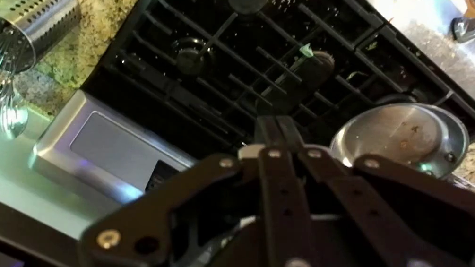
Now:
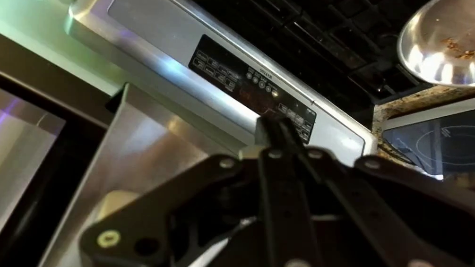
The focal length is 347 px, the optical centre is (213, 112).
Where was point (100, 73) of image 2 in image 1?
[60, 202]
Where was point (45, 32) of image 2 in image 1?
[9, 167]
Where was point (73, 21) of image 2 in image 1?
[36, 157]
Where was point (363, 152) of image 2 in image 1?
hidden
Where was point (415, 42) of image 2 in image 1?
[344, 155]
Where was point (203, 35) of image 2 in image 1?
[159, 161]
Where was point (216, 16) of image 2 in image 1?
[171, 141]
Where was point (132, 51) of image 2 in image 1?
[91, 180]
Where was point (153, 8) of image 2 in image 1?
[112, 140]
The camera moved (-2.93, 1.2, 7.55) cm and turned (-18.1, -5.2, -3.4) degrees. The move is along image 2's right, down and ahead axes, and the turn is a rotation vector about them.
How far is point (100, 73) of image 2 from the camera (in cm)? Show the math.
Same point in image 1: (60, 202)
Lens distortion: small
Corrected for the turn = (60, 202) rotated by (18.1, 5.2, 3.4) degrees = (98, 82)
Parallax in y = 82 − 73 = 9 px, too small to triangulate
Estimated depth ≈ 71.1 cm
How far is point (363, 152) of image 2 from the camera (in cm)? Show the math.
Same point in image 1: hidden, so can't triangulate
Estimated depth ≈ 87.7 cm
